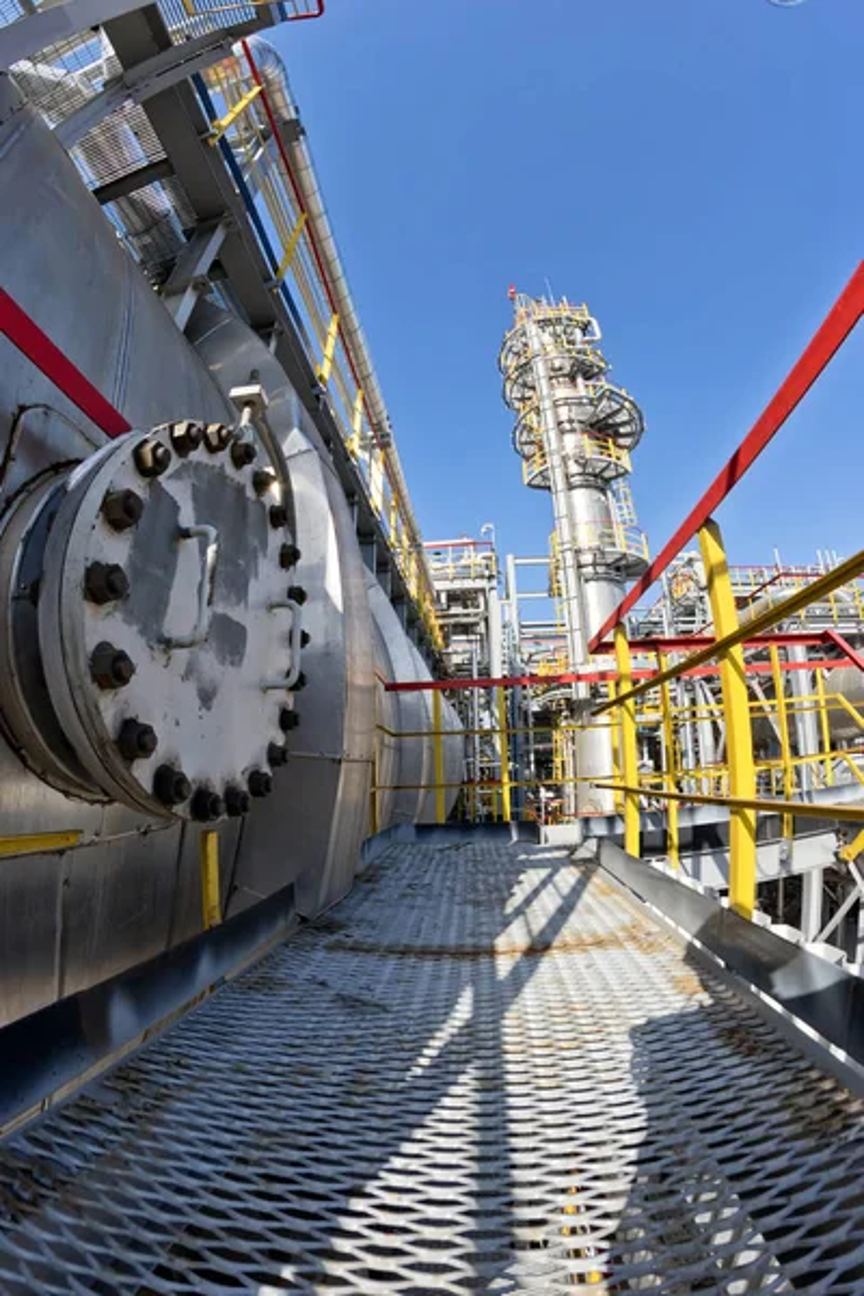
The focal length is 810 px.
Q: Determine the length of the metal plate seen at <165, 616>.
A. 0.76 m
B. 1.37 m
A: A
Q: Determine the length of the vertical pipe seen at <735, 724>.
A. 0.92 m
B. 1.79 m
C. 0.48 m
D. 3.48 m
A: A
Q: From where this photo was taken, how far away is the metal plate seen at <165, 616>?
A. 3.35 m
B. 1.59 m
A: B
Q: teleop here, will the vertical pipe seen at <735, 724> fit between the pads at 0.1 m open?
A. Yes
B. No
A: A
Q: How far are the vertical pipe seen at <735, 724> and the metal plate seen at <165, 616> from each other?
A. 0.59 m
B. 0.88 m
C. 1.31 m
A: C
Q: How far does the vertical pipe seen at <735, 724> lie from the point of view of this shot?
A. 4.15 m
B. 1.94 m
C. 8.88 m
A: B
